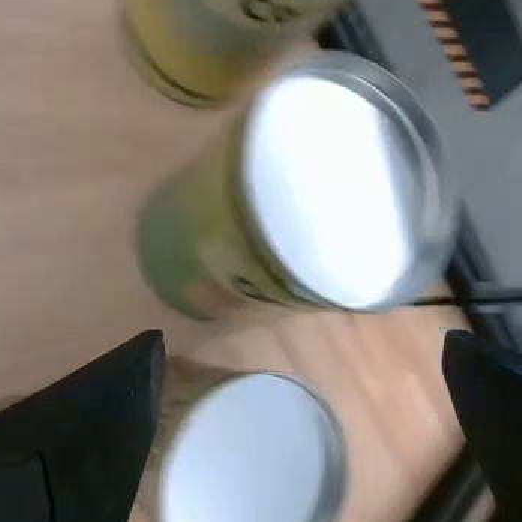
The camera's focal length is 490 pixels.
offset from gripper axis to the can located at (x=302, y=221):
left: 2 millimeters and up: 23 millimeters
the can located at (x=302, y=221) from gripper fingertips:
32 millimeters
